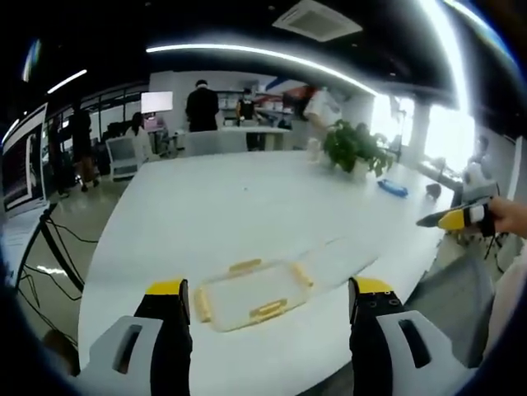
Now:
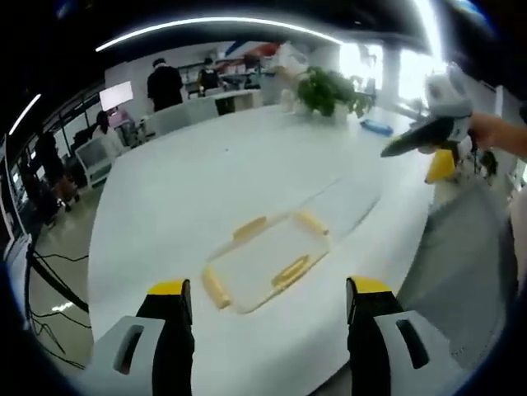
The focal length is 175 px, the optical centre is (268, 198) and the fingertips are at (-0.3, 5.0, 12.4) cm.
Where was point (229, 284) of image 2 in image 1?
[214, 306]
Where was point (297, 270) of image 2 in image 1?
[273, 309]
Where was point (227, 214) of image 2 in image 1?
[229, 248]
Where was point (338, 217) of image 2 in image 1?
[326, 273]
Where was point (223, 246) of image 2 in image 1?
[217, 275]
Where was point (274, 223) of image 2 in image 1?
[267, 267]
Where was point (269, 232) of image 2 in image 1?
[260, 273]
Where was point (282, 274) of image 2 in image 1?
[260, 309]
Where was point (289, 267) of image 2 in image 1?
[267, 305]
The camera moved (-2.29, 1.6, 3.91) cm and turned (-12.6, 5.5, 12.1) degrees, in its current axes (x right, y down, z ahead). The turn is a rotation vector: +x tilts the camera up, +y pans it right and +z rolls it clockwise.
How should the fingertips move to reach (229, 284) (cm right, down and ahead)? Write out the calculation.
Match in image 1: (214, 306)
Lens distortion: too large to triangulate
Depth by eye ~ 21.9 cm
Right of the camera ~ -5.5 cm
Down from the camera ~ 12.1 cm
Offset = (right, down, depth) - fingertips = (-5.5, 12.1, 21.9) - (-0.3, 5.0, 12.4) = (-5.2, 7.1, 9.5) cm
Between the fingers? no
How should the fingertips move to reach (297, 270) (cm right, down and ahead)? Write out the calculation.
Match in image 1: (273, 309)
Lens distortion: too large to triangulate
Depth by eye ~ 21.4 cm
Right of the camera ~ 3.8 cm
Down from the camera ~ 9.4 cm
Offset = (right, down, depth) - fingertips = (3.8, 9.4, 21.4) - (-0.3, 5.0, 12.4) = (4.1, 4.4, 9.0) cm
Between the fingers? no
